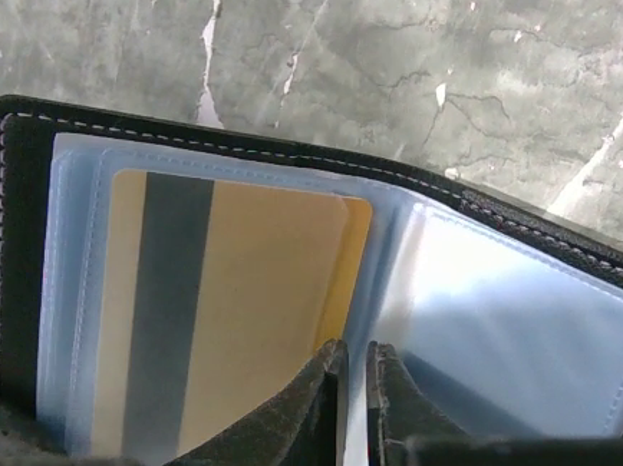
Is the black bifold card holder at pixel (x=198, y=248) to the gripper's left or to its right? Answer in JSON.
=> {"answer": "left"}
